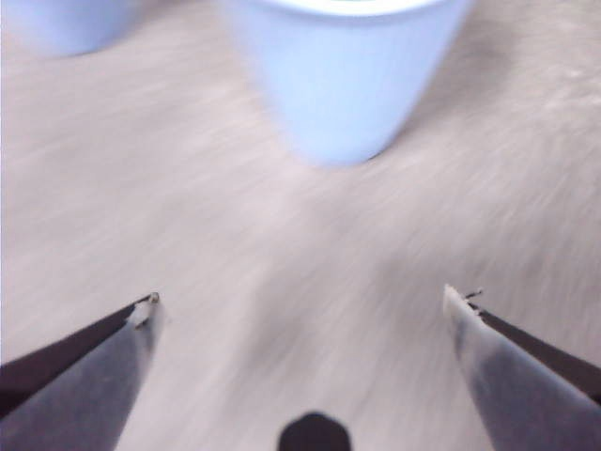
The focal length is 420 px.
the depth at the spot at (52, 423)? roughly 3.2 inches
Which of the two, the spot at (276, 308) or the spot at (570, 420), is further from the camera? the spot at (276, 308)
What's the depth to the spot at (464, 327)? roughly 4.7 inches
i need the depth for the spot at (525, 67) roughly 8.4 inches
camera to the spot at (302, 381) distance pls roughly 6.9 inches
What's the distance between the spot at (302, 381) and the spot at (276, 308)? roughly 1.2 inches
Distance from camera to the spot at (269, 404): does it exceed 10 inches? no
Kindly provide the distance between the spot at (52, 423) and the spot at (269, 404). roughly 4.1 inches
